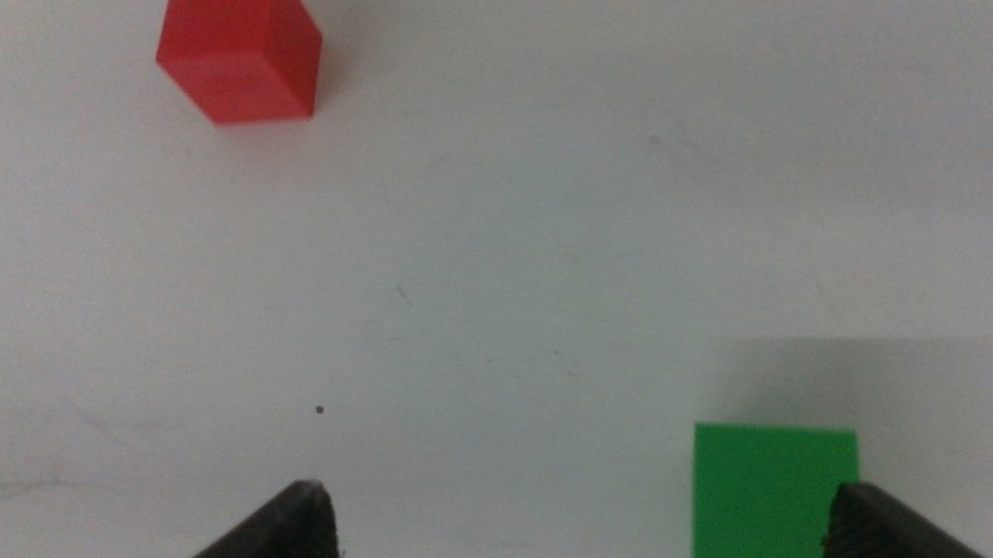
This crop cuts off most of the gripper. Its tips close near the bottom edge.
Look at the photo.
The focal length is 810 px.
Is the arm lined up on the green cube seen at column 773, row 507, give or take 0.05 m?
no
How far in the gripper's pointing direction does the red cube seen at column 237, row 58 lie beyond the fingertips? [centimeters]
Estimated 25.8 cm.
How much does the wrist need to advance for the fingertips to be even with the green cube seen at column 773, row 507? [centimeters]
Still 11.9 cm.
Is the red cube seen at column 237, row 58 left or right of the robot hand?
left
